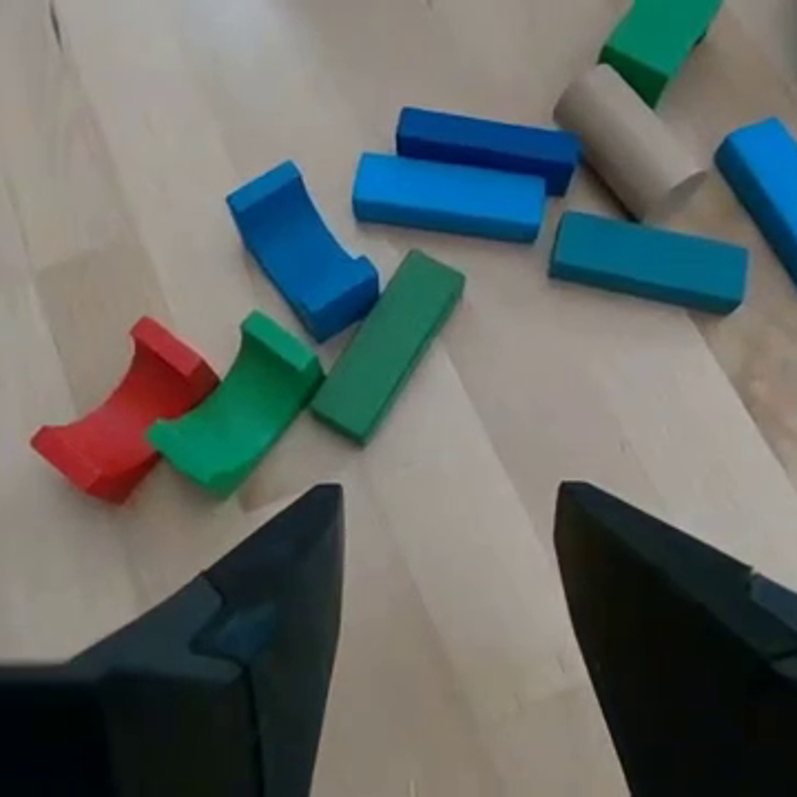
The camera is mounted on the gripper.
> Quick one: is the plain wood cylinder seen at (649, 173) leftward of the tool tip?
no
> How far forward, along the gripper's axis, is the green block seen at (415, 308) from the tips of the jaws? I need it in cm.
17.1 cm
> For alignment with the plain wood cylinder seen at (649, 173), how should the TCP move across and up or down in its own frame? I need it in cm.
right 9.1 cm, then up 4.0 cm
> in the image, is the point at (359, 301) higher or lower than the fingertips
higher
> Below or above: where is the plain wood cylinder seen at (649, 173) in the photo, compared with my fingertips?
above
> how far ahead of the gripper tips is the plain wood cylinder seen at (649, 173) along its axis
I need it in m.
0.193 m
